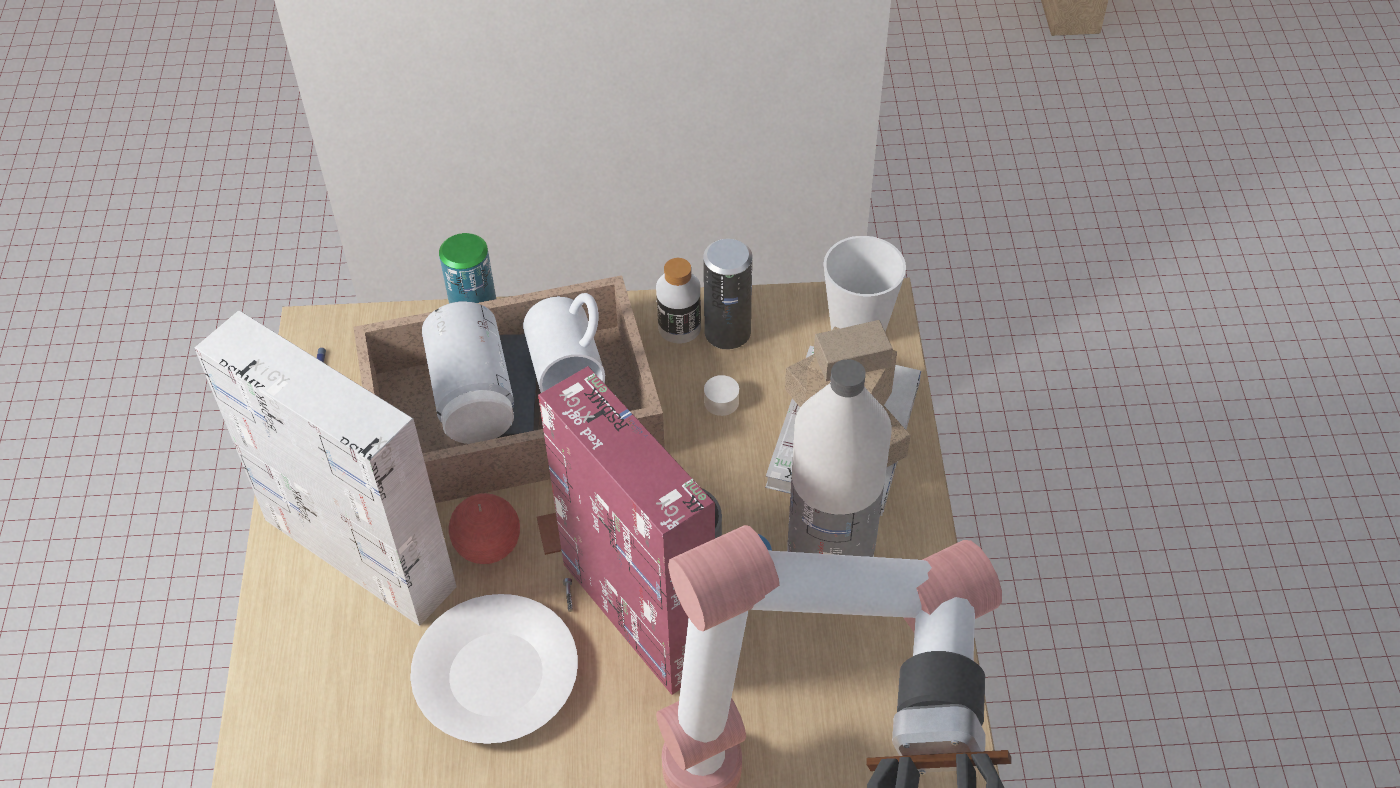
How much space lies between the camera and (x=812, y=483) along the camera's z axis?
4.742 feet

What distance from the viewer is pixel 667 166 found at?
217.2 centimetres

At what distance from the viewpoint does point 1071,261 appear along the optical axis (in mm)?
3005

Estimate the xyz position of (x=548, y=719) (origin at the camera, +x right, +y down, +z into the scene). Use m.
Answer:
(-0.143, 0.308, 1.492)

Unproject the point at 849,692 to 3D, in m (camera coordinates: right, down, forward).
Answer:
(0.145, 0.289, 1.527)

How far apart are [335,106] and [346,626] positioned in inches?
30.80

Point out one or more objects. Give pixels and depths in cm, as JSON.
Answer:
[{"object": "can", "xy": [727, 293], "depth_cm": 171.3}]

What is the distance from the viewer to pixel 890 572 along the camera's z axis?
1155mm

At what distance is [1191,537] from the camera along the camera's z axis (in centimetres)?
262.1

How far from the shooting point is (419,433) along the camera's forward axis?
1.722 meters

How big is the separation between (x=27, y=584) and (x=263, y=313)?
0.652 m

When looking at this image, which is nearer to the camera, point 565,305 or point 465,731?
point 465,731

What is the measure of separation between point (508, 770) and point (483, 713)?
2.49 inches

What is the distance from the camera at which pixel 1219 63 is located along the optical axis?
3350 millimetres

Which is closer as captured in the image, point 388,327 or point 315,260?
point 388,327

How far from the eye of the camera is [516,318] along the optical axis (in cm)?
176.0

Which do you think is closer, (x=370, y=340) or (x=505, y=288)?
(x=370, y=340)

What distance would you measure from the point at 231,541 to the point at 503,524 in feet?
3.981
